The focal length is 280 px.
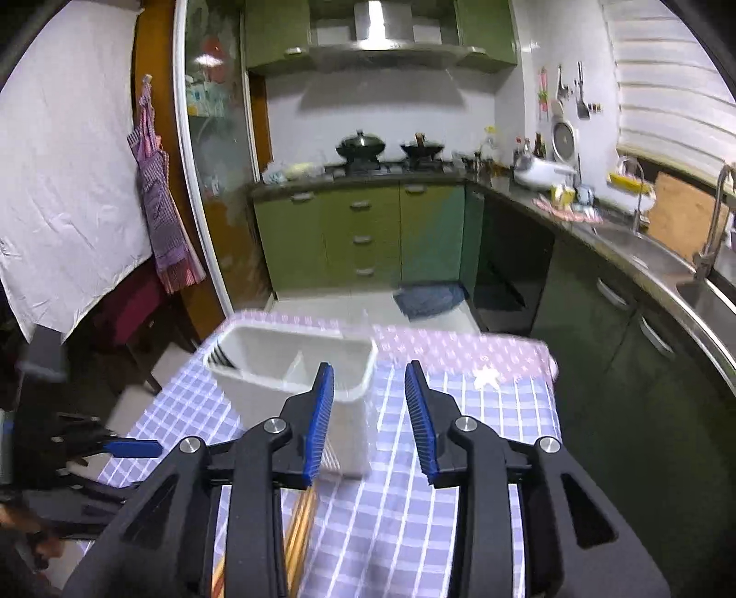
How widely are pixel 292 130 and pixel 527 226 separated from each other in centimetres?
175.0

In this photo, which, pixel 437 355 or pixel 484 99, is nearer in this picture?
pixel 437 355

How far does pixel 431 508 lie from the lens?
0.769 ft

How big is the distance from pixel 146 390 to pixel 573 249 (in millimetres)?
2129

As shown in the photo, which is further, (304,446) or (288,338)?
(288,338)

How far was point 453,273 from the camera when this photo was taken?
1904mm

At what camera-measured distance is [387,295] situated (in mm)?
1978

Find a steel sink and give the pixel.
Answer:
[704, 295]

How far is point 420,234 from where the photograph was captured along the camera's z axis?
172.3 centimetres

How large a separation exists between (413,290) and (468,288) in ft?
1.289

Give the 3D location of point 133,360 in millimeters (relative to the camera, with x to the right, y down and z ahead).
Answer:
(-1183, 290, 1065)

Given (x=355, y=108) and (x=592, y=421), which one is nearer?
(x=592, y=421)

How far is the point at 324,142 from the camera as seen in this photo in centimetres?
184.3

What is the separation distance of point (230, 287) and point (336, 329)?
107.0 cm

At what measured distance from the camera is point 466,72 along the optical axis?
5.018 ft

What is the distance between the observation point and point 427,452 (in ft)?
0.244

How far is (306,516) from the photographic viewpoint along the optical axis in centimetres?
23.2

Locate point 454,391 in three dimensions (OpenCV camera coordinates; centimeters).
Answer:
(12.4, 12.1, 36.7)
